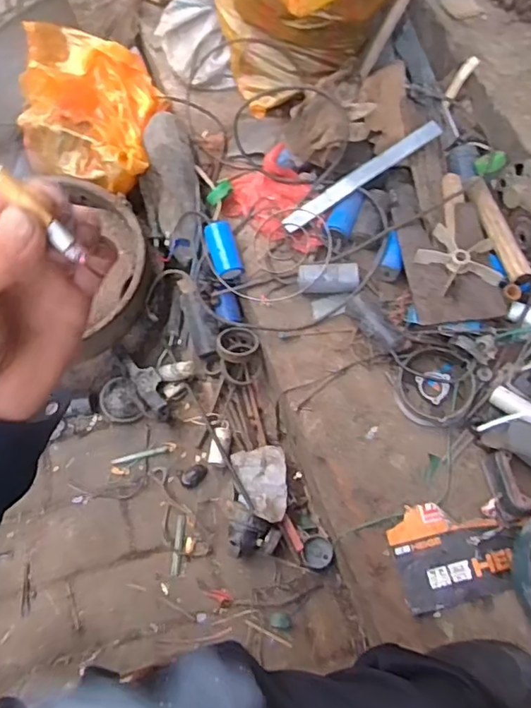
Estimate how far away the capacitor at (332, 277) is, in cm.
96.9
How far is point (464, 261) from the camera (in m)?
0.912
